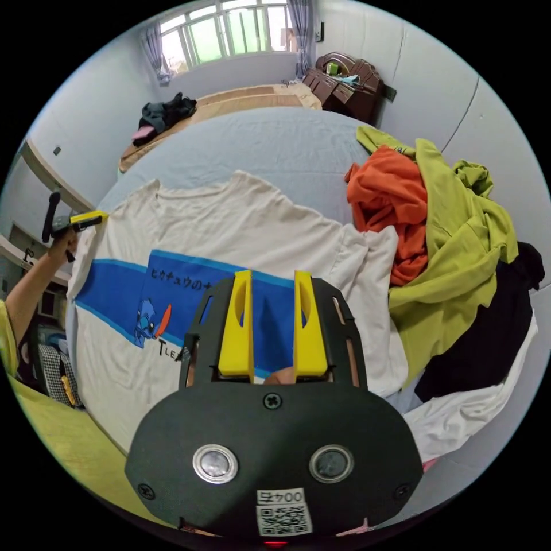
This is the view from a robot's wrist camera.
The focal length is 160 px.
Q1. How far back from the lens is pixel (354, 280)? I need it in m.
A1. 0.225 metres.

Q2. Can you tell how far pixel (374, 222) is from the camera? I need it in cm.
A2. 22.7 centimetres.

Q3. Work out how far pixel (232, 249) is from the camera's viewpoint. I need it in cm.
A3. 25.9 centimetres.

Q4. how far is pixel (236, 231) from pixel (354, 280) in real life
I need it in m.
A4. 0.212 metres.

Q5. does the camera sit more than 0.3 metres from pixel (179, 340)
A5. No.

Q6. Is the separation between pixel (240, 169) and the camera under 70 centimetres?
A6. Yes.

